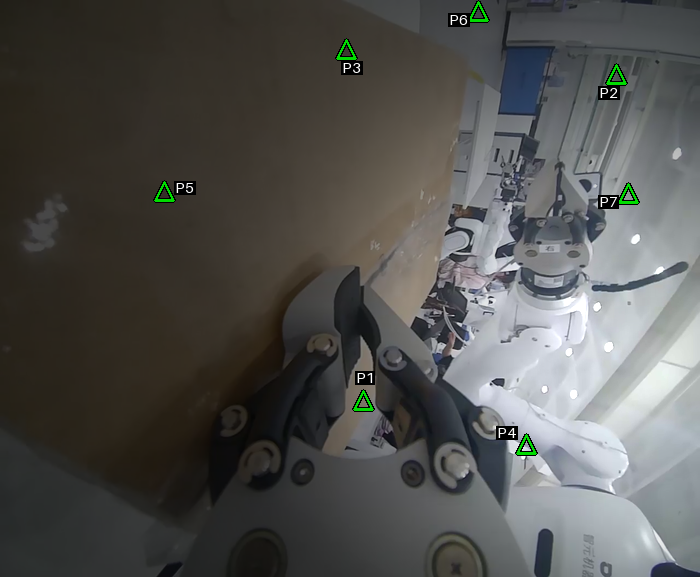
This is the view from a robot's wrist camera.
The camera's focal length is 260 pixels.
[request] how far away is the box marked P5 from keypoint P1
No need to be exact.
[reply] ~21 centimeters
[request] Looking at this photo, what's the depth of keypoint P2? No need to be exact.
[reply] ~394 centimeters
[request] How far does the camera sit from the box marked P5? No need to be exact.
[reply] ~5 centimeters
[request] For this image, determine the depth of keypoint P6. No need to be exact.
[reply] ~294 centimeters
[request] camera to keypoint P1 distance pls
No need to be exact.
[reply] ~22 centimeters
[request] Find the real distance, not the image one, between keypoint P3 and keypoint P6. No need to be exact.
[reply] ~466 centimeters
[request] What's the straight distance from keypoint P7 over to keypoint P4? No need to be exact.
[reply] ~651 centimeters
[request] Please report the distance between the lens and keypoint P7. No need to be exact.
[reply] ~450 centimeters
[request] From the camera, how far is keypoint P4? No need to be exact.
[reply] ~54 centimeters
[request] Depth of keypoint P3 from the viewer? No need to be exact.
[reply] ~8 centimeters
